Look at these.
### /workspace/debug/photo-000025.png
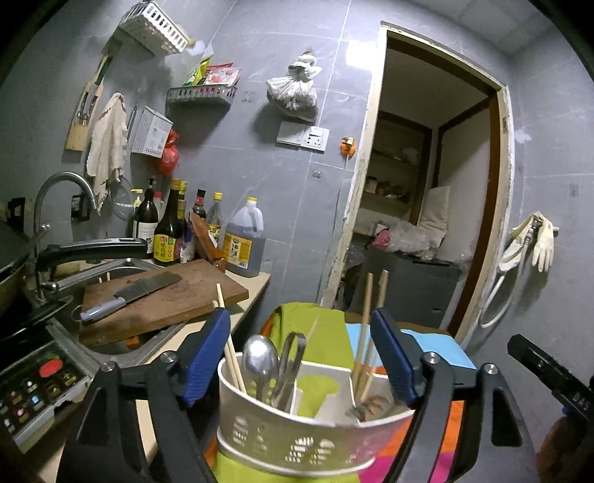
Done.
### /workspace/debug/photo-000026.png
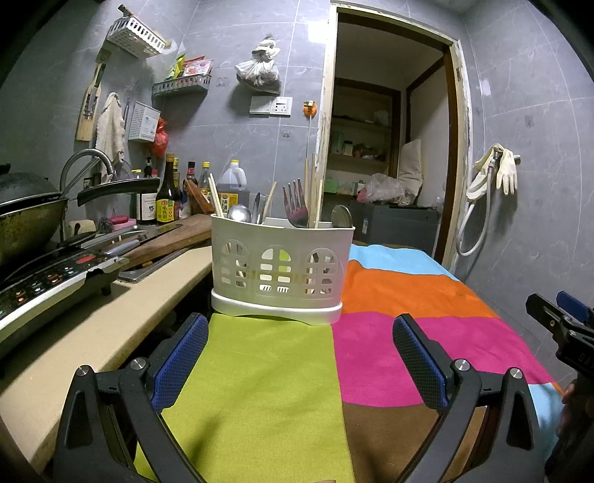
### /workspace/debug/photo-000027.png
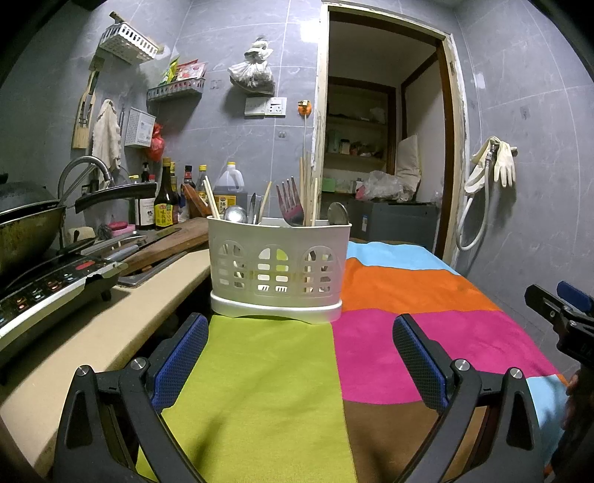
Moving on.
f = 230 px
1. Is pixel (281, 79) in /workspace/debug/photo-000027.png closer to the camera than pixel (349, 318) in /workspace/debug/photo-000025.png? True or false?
False
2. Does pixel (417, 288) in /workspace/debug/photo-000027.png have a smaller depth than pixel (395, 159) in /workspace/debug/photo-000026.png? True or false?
True
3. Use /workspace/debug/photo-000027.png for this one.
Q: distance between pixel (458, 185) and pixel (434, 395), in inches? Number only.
45.6
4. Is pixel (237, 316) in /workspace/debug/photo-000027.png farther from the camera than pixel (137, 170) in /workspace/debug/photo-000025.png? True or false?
False
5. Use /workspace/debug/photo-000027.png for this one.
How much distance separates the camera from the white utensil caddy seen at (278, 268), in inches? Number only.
10.6
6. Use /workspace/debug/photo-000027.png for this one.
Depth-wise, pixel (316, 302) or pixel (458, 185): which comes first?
pixel (316, 302)
